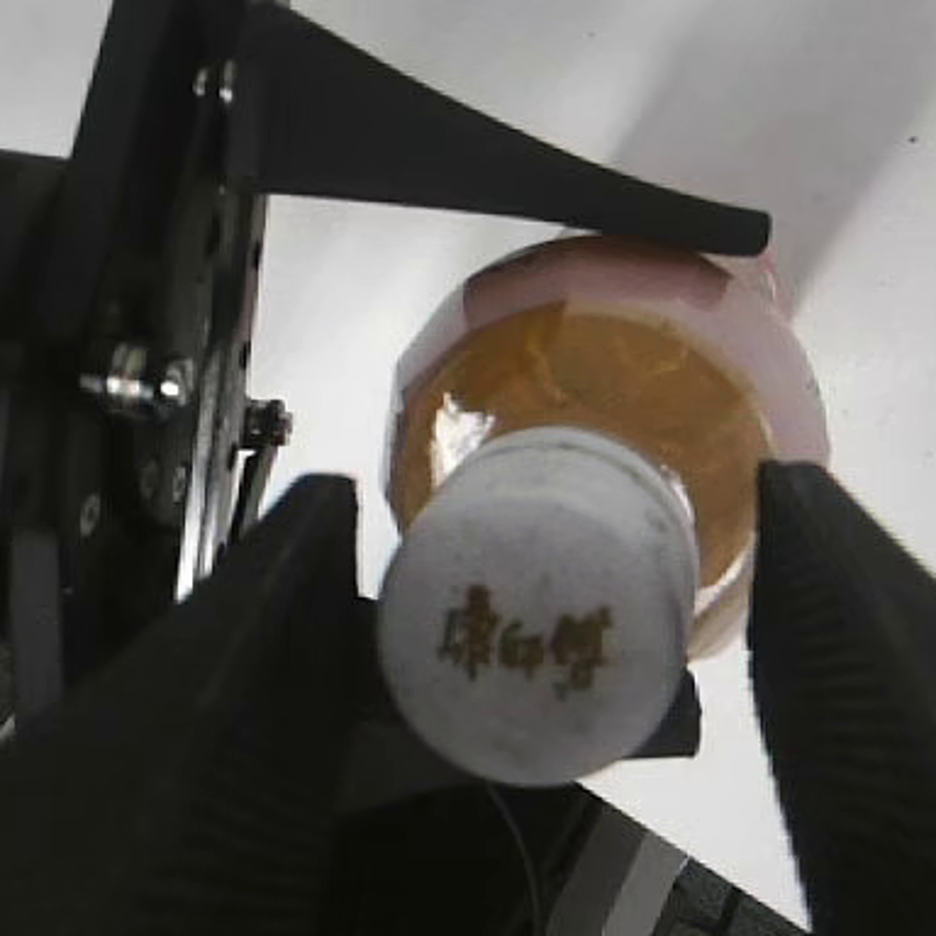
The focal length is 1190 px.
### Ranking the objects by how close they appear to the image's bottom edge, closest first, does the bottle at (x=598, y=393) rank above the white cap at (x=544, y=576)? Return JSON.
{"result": "no"}

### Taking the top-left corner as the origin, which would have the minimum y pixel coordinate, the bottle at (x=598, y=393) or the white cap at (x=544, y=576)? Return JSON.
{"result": "the bottle"}

